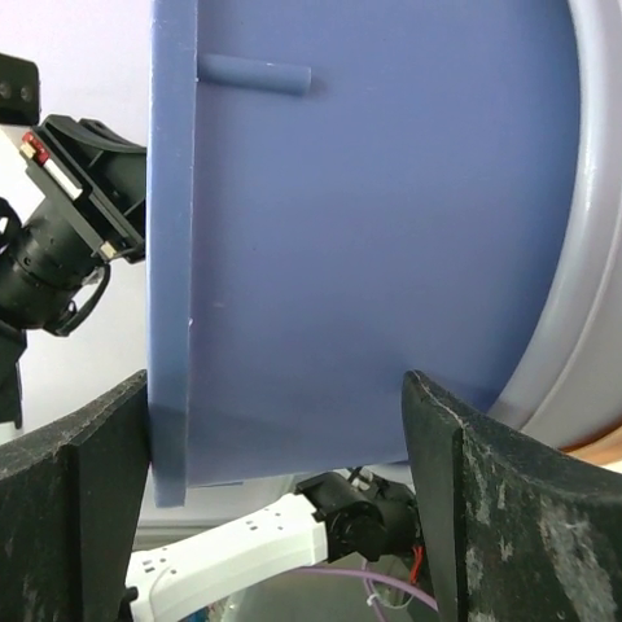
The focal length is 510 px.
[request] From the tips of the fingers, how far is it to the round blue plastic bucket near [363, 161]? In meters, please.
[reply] 0.066 m
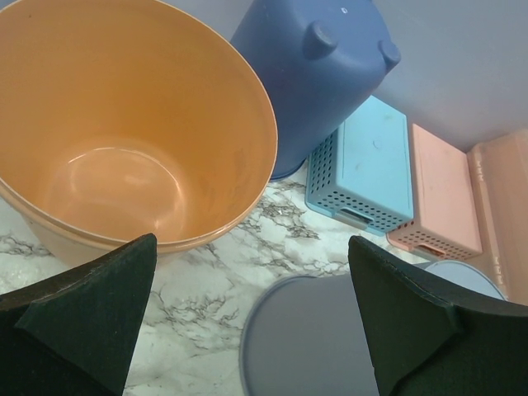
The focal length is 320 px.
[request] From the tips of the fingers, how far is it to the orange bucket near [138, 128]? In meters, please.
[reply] 0.369 m
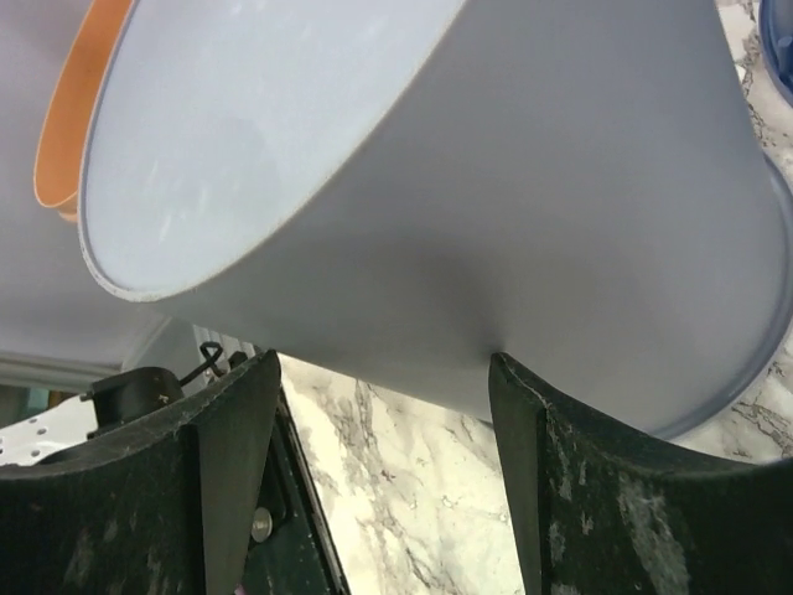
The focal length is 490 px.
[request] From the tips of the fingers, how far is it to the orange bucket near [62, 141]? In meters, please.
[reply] 0.348 m
